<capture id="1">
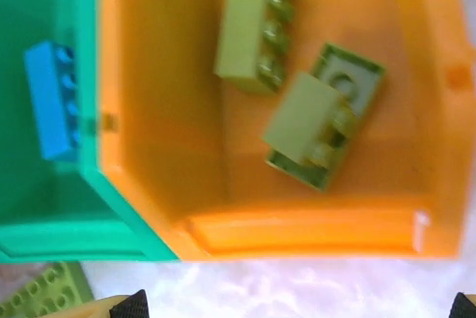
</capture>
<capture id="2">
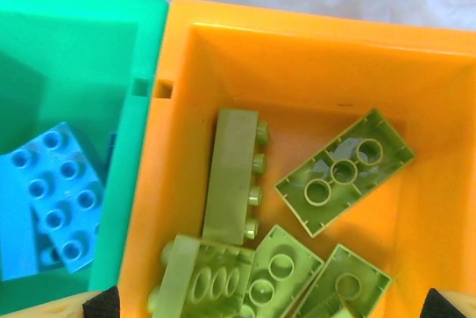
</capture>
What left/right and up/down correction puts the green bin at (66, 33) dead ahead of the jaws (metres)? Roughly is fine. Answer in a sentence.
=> For a straight-on approach to the green bin at (66, 33), shift the end effector 0.09 meters to the left and 0.06 meters up.
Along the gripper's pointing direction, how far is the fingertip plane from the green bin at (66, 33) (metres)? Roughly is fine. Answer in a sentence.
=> Ignoring sideways offset, the green bin at (66, 33) is ahead of the fingertips along the approach axis by 0.10 meters.
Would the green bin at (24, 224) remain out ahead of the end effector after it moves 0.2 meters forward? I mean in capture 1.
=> no
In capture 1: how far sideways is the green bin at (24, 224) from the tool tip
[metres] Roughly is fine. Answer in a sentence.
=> The side offset from the fingertips to the green bin at (24, 224) works out to 0.14 meters to the left.
